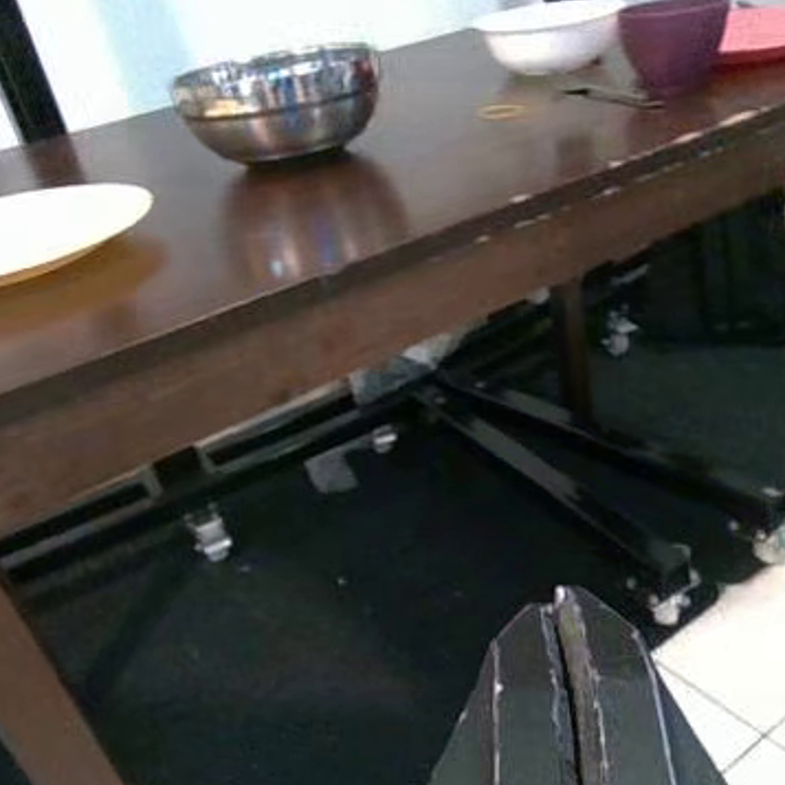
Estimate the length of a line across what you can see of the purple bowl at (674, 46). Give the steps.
Actual span ≈ 7.3 cm
Edge pixels: (628, 55), (719, 38)
Apparent span = √((719 − 628)² + (55 − 38)²) = 93 px
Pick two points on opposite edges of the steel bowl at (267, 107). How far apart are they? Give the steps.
Actual span ≈ 14.8 cm
Edge pixels: (185, 121), (376, 89)
Apparent span = √((376 − 185)² + (121 − 89)²) = 194 px
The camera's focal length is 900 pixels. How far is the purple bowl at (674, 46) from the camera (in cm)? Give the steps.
Distance from the camera = focal length × actual span ÷ apparent span = 900 × 7.3 ÷ 93 = 70.6 cm
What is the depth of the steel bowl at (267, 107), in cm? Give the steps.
Distance from the camera = focal length × actual span ÷ apparent span = 900 × 14.8 ÷ 194 = 68.7 cm
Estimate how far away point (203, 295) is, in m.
0.48
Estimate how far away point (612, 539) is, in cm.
117.6
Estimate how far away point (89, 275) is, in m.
0.54
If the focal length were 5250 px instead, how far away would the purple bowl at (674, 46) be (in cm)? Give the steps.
Distance from the camera = focal length × actual span ÷ apparent span = 5250 × 7.3 ÷ 93 = 412.1 cm
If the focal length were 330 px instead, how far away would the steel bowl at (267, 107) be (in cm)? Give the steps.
Distance from the camera = focal length × actual span ÷ apparent span = 330 × 14.8 ÷ 194 = 25.2 cm
